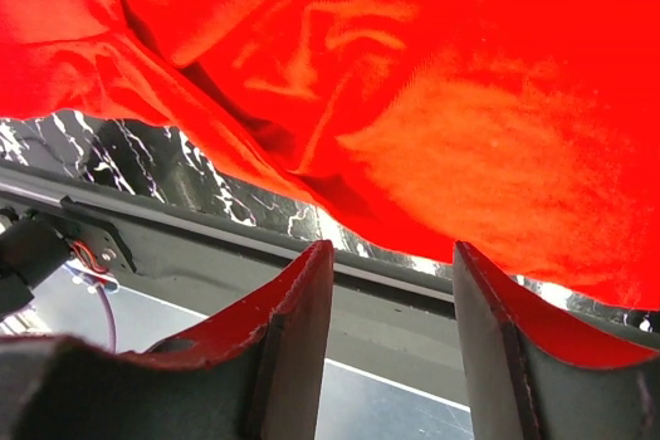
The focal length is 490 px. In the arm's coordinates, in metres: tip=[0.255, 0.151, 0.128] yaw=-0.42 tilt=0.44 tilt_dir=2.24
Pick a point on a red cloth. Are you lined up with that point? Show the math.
Red cloth: pixel (480, 62)
Going straight down, the gripper lands at: (488, 85)
Gap right in the image ≈ -0.004 m
Gap up in the image ≈ 0.012 m
Image right, in the arm's axes = (cos(yaw), sin(yaw)) = (cos(-0.42), sin(-0.42)) = (0.913, -0.408)
Image up, in the arm's axes = (-sin(yaw), cos(yaw)) = (0.408, 0.913)
Move = gap right * image right + gap up * image up = -0.004 * (0.913, -0.408) + 0.012 * (0.408, 0.913) = (0.001, 0.013) m
Goal = tip + move = (0.255, 0.151) + (0.001, 0.013) = (0.256, 0.164) m
Length of the move = sqrt(0.001^2 + 0.013^2) = 0.013 m
Lined up (within 0.02 m)? 0.013 < 0.02, so yes
